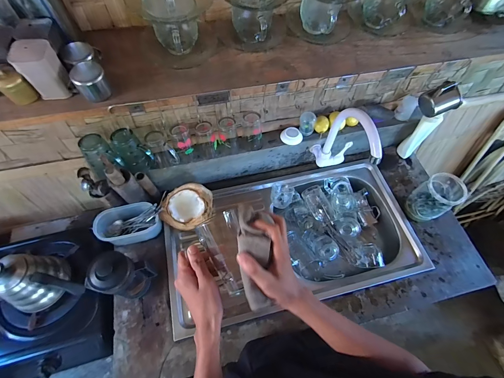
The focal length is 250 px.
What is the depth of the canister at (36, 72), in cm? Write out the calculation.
Edges: (17, 40), (70, 97)
True size ≈ 12.3 cm
Apparent size = sqrt((70 - 17)^2 + (97 - 40)^2) = 78 px
Depth = focal length * true size / apparent size = 250 * 12.3 / 78 = 39.4 cm
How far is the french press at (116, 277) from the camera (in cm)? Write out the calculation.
Edges: (89, 265), (149, 287)
True size ≈ 15.9 cm
Apparent size = sqrt((149 - 89)^2 + (287 - 265)^2) = 64 px
Depth = focal length * true size / apparent size = 250 * 15.9 / 64 = 62.1 cm
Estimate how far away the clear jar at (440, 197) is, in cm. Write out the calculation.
Edges: (407, 214), (462, 181)
True size ≈ 19.7 cm
Apparent size = sqrt((462 - 407)^2 + (214 - 181)^2) = 64 px
Depth = focal length * true size / apparent size = 250 * 19.7 / 64 = 77.0 cm
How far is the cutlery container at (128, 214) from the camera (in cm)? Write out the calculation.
Edges: (92, 232), (159, 218)
True size ≈ 20.1 cm
Apparent size = sqrt((159 - 92)^2 + (232 - 218)^2) = 68 px
Depth = focal length * true size / apparent size = 250 * 20.1 / 68 = 73.9 cm
